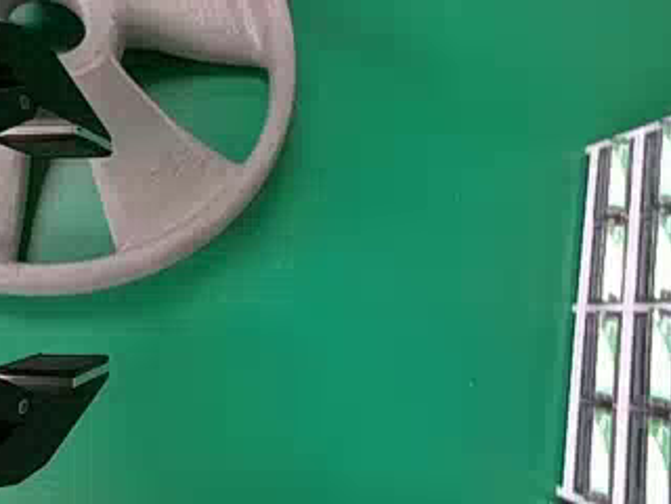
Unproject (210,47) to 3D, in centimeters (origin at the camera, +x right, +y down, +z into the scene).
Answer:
(-8.7, -14.3, 31.1)

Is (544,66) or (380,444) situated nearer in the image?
(380,444)

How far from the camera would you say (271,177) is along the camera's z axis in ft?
1.101

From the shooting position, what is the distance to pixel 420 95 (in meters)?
0.401

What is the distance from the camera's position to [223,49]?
0.314 m

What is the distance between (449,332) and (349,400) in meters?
0.103

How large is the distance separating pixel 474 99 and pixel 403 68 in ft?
0.248

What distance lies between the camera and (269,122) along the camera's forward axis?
0.309 meters

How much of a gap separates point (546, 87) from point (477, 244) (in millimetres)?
189

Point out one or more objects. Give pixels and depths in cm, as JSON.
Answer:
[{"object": "wheel", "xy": [162, 166], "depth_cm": 28.8}]

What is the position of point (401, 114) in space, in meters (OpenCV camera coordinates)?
(0.055, -0.117, 0.390)

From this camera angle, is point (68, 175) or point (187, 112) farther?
point (187, 112)

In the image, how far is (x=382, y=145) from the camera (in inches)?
14.87

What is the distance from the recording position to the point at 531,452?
1.299 ft

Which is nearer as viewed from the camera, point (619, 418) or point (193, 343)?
point (193, 343)

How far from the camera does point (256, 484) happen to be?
0.302m

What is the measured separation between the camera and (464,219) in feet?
1.312

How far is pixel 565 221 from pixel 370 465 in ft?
0.954
